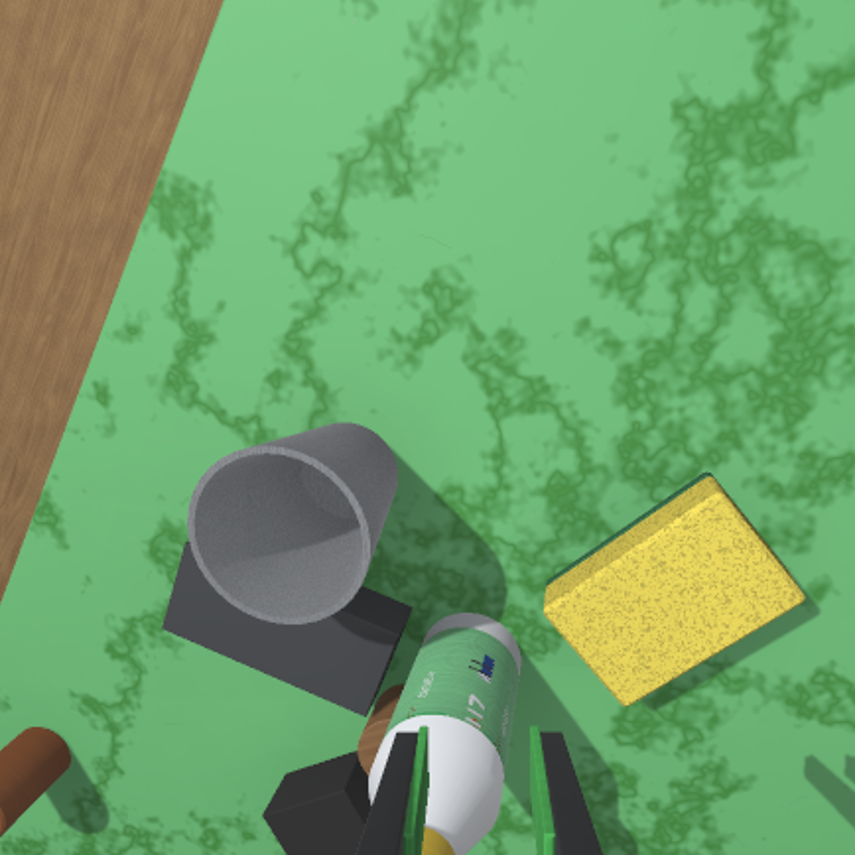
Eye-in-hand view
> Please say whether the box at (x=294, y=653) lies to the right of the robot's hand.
no
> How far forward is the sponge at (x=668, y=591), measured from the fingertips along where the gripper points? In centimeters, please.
20.1 cm more.
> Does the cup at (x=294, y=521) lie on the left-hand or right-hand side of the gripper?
The cup at (x=294, y=521)? left.
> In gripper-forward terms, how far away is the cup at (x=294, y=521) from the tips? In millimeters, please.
231 mm from the fingertips.
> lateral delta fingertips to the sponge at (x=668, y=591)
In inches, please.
Close to 3.4 in right.
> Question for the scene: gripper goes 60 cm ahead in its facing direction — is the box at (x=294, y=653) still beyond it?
no
